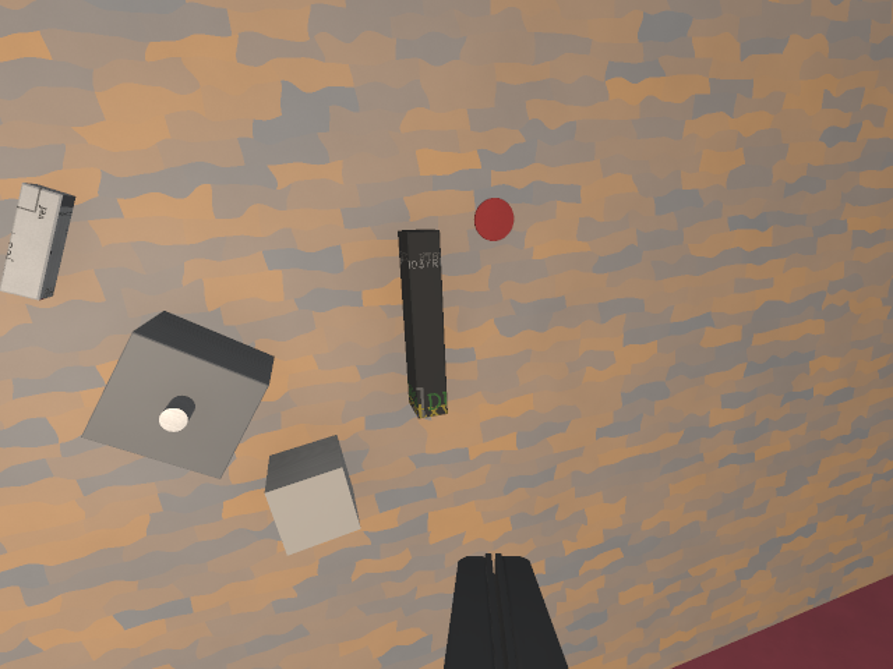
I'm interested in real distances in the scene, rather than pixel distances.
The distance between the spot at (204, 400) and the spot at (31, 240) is 11 centimeters.
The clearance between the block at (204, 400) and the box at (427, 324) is 8 centimeters.
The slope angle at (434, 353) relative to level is 0°.
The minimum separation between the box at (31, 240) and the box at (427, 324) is 16 centimeters.
